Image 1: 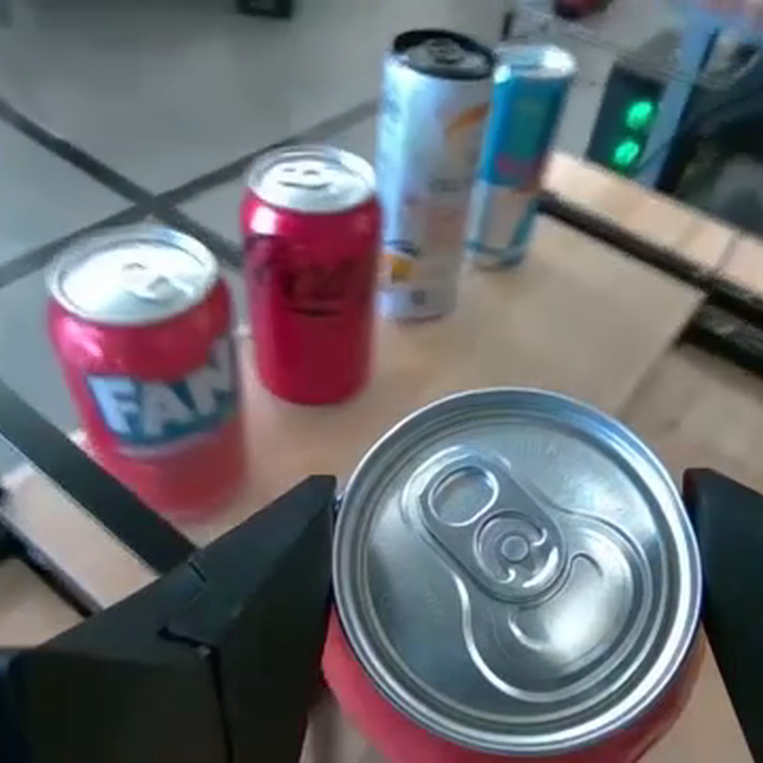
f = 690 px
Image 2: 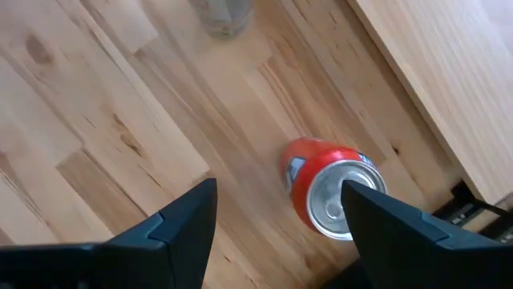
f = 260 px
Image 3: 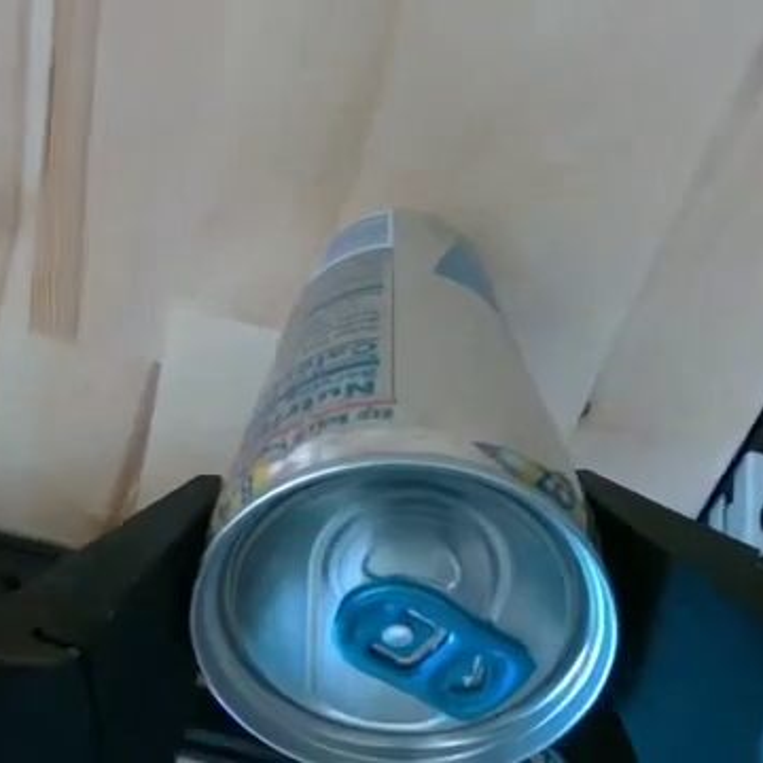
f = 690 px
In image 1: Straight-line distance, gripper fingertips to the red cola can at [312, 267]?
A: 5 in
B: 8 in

B

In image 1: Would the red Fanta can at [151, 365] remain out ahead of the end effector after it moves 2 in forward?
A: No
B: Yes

B

